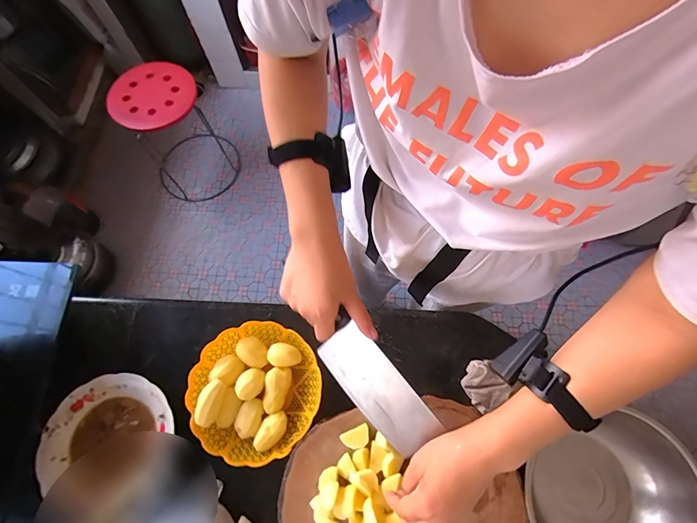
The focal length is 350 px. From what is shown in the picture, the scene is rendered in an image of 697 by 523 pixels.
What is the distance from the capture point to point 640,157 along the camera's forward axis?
21.2 cm

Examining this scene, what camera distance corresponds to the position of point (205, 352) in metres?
0.554

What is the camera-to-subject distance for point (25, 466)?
1.693 feet

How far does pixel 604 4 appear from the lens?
170 mm

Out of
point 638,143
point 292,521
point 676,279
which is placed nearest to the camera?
point 638,143

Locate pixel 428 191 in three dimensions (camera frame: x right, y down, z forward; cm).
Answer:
(8.8, -7.7, 38.1)

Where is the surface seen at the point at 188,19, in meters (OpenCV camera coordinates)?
(-0.657, -0.993, 1.432)

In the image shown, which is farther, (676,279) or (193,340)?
(193,340)

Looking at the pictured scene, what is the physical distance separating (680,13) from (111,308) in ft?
2.495

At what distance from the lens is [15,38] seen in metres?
1.265

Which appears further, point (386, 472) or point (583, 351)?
point (386, 472)

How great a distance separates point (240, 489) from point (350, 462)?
0.617 ft

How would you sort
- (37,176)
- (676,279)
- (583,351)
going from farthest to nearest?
(37,176) → (583,351) → (676,279)

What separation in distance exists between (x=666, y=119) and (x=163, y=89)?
141.3 cm

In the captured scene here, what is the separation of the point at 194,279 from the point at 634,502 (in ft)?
4.659

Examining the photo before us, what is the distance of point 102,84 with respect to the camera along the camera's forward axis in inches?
61.09

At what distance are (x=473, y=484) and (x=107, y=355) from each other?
0.564 m

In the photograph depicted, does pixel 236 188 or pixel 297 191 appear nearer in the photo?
pixel 297 191

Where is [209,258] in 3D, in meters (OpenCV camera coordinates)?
(-0.584, -0.012, 1.460)

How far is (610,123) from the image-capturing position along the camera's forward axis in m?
0.203

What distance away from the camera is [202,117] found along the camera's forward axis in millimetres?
1637

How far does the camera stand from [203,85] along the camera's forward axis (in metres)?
1.744

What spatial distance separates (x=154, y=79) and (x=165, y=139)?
379mm
